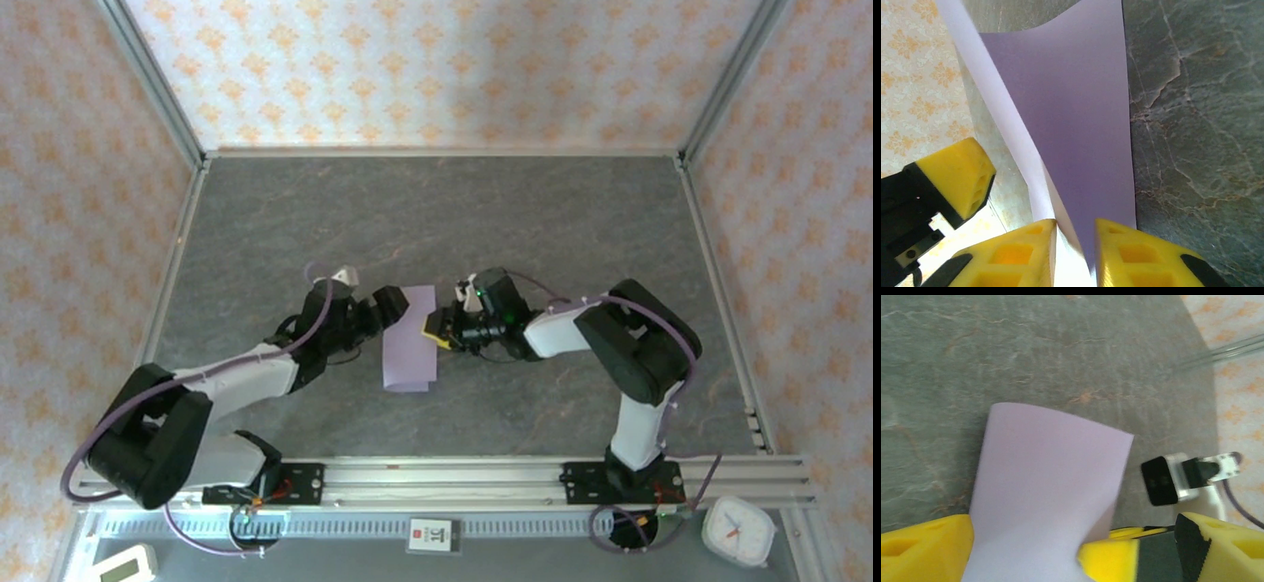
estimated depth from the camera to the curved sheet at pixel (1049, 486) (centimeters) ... 13.7
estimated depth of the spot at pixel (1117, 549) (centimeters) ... 14.0
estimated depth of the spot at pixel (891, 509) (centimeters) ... 11.1
